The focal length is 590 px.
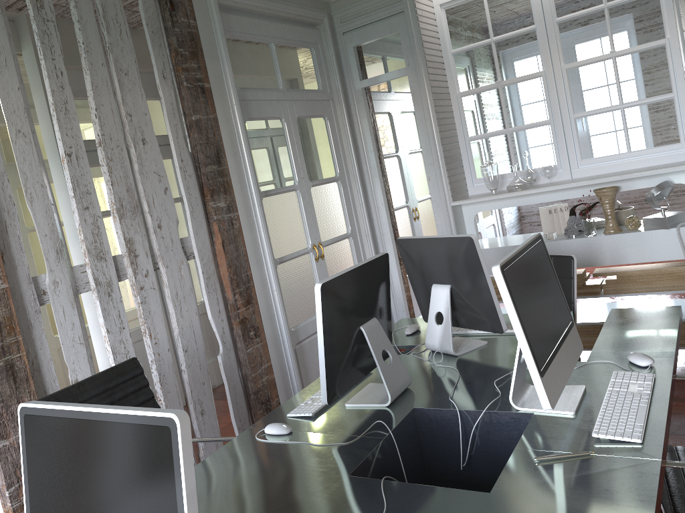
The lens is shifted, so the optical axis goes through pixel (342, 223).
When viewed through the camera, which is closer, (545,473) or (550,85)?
(545,473)

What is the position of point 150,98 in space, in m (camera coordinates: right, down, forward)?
(-1.56, -1.02, 4.81)

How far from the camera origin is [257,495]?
1.61m

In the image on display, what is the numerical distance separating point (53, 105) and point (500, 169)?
2942 millimetres

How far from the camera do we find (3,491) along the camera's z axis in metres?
2.08

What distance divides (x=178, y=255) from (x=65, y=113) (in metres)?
0.83

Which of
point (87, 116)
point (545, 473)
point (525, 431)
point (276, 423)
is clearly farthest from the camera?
point (87, 116)

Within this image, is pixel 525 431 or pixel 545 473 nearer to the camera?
pixel 545 473

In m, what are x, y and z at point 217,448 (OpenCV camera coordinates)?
(-0.62, 1.12, 2.95)

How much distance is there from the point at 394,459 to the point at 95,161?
3372 millimetres

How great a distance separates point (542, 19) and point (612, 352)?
257 centimetres

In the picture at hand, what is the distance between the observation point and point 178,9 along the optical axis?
10.0ft

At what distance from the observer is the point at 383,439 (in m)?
1.79

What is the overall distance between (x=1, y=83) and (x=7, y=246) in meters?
0.63

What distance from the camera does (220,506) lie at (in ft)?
5.23

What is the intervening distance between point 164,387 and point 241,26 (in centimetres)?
208

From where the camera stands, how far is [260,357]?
3228 mm

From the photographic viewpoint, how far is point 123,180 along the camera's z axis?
8.81ft

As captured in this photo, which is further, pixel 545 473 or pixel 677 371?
pixel 677 371

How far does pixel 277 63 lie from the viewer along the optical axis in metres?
3.78

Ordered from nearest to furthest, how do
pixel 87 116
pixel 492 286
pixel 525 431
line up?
pixel 525 431
pixel 492 286
pixel 87 116

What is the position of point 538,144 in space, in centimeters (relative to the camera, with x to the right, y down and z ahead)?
(135, -54, 408)

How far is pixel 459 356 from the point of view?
2382mm
